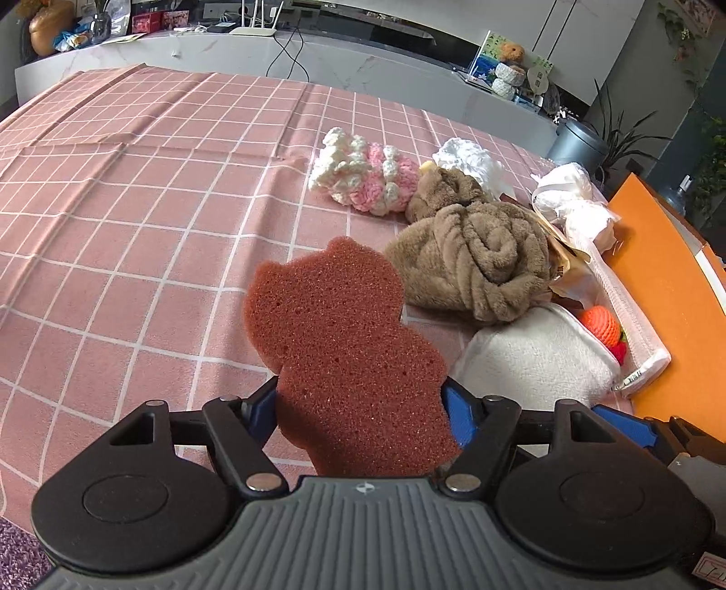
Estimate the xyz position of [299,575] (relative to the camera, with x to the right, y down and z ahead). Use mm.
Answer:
(-10, 42, 39)

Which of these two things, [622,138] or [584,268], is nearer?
[584,268]

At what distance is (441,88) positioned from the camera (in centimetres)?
123.4

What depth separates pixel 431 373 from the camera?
0.127 metres

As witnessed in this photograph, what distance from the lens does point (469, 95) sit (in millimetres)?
1246

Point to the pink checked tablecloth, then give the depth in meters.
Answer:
[136, 204], 0.212 meters

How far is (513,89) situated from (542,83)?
204mm

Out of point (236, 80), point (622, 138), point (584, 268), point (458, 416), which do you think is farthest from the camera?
point (622, 138)

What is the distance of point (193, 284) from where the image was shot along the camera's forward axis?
187 mm

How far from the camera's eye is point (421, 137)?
39.8cm

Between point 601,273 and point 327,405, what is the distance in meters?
0.252

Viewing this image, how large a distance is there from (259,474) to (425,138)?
43.3cm

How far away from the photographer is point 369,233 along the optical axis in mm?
252

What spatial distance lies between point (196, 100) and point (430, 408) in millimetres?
440

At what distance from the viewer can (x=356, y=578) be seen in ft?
0.128

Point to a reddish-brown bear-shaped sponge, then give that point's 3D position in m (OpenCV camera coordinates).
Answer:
(340,336), at (-0.010, 0.013, 0.134)

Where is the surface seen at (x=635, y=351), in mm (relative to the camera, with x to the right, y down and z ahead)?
(206, 38, 195)

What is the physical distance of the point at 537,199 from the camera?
1.090ft

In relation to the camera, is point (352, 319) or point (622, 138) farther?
point (622, 138)
